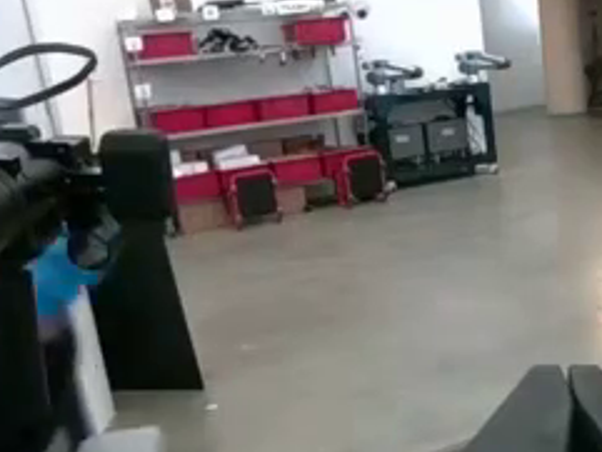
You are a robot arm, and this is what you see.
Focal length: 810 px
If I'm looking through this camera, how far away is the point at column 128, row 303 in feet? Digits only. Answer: 10.2
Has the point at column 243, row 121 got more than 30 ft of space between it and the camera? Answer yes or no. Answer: No
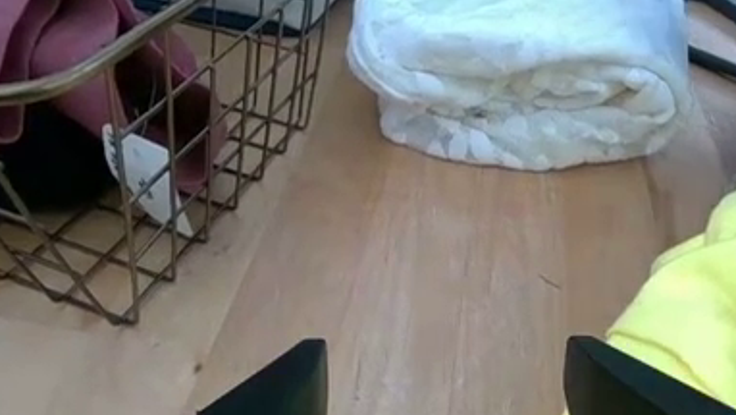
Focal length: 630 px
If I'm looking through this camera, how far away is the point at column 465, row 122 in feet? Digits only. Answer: 1.1
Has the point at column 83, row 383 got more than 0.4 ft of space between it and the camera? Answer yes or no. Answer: Yes
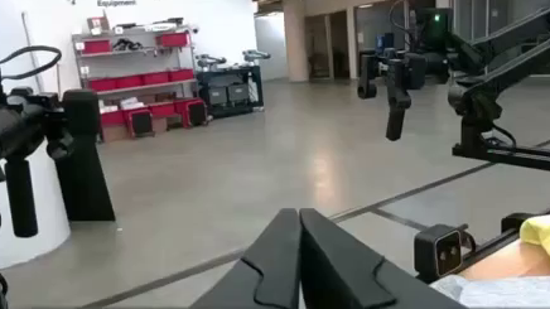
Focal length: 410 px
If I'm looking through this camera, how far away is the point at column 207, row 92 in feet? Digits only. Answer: 18.3
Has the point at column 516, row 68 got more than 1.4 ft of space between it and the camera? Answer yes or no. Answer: Yes
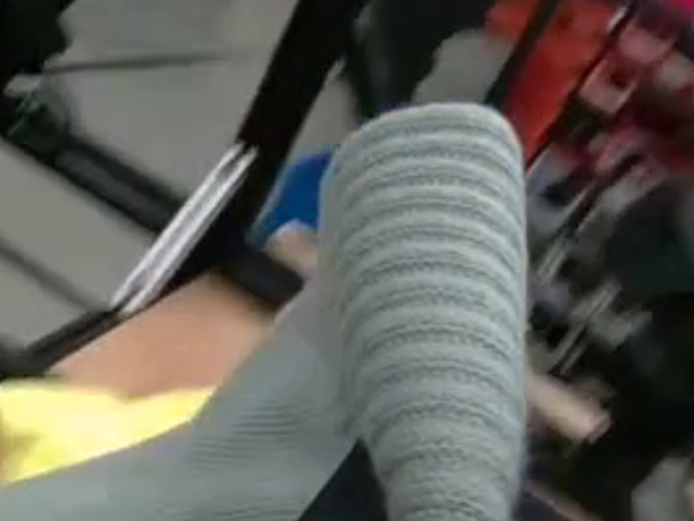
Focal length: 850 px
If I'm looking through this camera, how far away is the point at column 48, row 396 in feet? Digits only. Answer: 1.4
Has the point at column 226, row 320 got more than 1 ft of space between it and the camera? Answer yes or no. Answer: Yes
